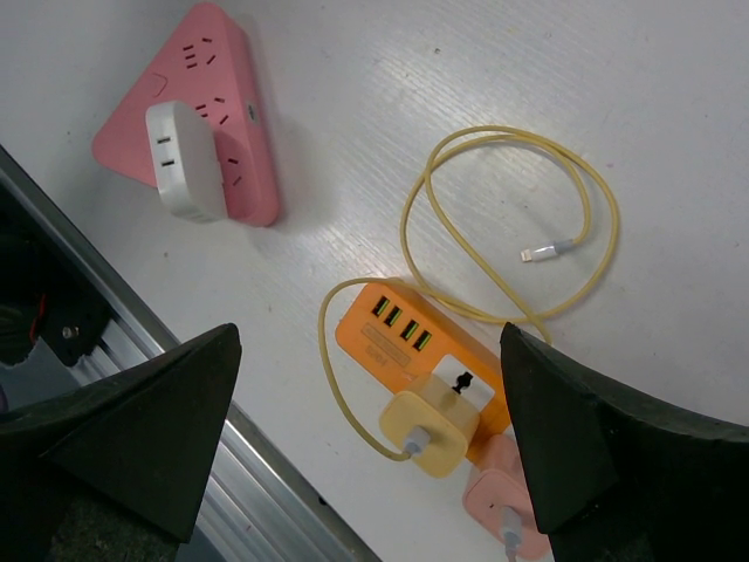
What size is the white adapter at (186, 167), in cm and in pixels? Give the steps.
Real span ~ 6.7 cm
Edge pixels: (174, 100), (197, 221)
Span in the image = sqrt((197 - 174)**2 + (221 - 100)**2) = 123 px
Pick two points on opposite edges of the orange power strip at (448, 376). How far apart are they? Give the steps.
Real span ~ 11.0 cm
Edge pixels: (357, 298), (506, 427)
Span in the image = sqrt((506 - 357)**2 + (427 - 298)**2) = 197 px
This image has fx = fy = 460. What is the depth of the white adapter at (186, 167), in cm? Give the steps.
Distance = focal length * real span / span in the image = 460 * 6.7 / 123 = 25.1 cm
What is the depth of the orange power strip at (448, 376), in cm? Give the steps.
Distance = focal length * real span / span in the image = 460 * 11.0 / 197 = 25.7 cm
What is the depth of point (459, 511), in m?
0.291
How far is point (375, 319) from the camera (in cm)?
27.2
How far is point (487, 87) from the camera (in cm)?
27.2
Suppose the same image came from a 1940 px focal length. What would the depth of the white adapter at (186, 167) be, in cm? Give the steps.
Distance = focal length * real span / span in the image = 1940 * 6.7 / 123 = 105.7 cm
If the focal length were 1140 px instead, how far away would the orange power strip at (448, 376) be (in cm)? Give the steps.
Distance = focal length * real span / span in the image = 1140 * 11.0 / 197 = 63.7 cm
